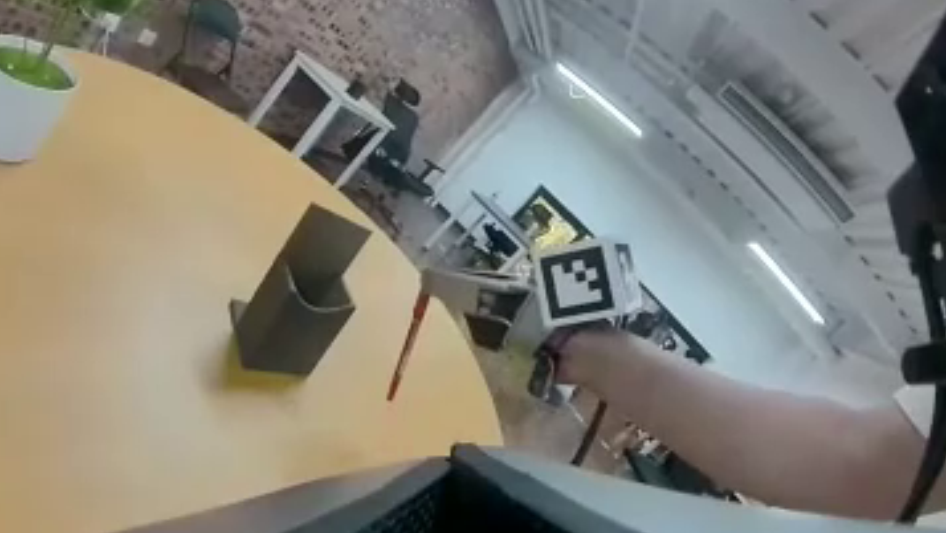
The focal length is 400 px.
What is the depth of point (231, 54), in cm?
181.2
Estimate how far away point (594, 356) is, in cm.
31.5
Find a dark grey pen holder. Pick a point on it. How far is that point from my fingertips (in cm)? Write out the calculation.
Where the fingertips would meet: at (471, 446), depth ≈ 11.0 cm
Dark grey pen holder: at (298, 300), depth ≈ 34.7 cm
Ahead = object depth − fingertip depth = 34.7 − 11.0 = 23.7 cm
Right of the fingertips ≈ -13.9 cm
Down from the fingertips ≈ -1.9 cm
Total distance = √(ahead² + right² + down²) = √(23.7² + (-13.9)² + (-1.9)²) = 27.5 cm
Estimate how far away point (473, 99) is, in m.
4.658
